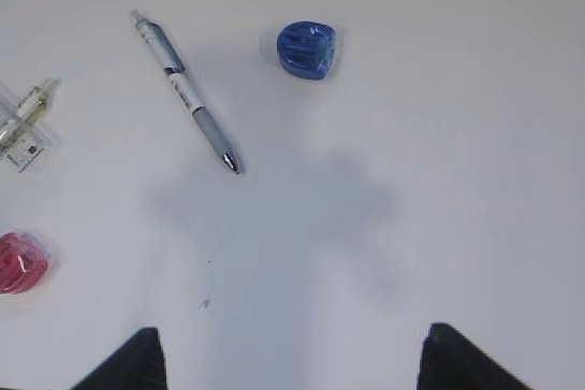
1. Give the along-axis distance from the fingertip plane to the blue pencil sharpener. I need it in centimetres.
29.8
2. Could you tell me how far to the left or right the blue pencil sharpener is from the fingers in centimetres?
right: 1.8
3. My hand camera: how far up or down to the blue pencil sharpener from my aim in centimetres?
up: 4.0
